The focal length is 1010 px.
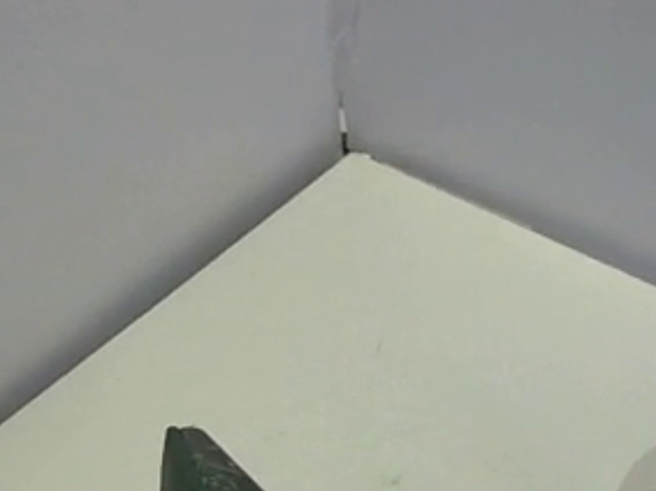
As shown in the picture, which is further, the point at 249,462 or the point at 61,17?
the point at 249,462

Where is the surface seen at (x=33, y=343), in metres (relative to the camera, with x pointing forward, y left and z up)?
(0.849, 0.255, -0.085)

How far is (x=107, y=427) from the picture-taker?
0.83 m

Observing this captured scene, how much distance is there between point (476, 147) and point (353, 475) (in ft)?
1.09

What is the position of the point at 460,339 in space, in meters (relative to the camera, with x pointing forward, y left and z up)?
(0.880, -0.103, -0.079)

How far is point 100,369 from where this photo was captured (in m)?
0.88

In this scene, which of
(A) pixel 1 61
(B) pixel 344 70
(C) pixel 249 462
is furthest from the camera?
(B) pixel 344 70

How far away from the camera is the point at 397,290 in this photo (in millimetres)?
928

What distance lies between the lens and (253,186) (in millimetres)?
995

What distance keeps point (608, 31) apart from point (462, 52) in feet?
0.44

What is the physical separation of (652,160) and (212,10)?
361 millimetres

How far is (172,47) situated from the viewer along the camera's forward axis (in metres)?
0.84

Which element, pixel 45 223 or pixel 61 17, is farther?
pixel 45 223

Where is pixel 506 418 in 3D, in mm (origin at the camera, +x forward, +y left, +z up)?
(818, -131, -134)

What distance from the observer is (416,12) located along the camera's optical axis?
2.987 ft

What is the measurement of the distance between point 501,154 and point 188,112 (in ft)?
0.90

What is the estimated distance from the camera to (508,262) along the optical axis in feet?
3.08

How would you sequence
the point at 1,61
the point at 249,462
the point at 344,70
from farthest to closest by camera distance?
the point at 344,70
the point at 249,462
the point at 1,61

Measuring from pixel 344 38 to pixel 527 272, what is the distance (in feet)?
0.89

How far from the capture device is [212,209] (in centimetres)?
96.1

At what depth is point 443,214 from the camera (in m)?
0.99

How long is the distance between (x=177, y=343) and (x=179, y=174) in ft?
0.50

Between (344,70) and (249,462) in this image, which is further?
(344,70)
